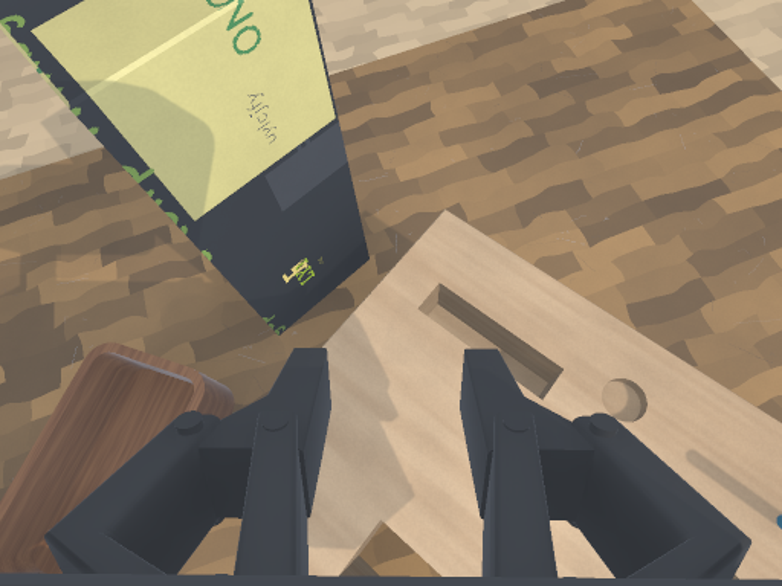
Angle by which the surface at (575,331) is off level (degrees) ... 0
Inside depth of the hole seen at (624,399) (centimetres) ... 0.5
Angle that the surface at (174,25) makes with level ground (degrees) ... 0
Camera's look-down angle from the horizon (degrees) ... 66
